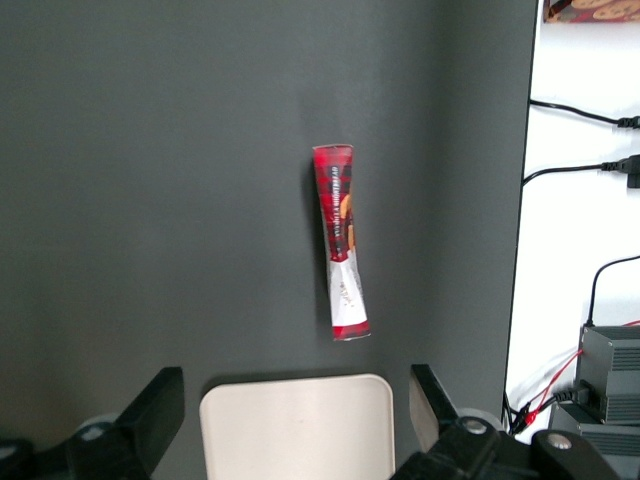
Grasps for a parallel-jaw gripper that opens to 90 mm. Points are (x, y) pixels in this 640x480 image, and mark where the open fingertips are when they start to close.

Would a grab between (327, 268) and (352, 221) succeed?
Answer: No

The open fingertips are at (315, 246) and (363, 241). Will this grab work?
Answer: Yes

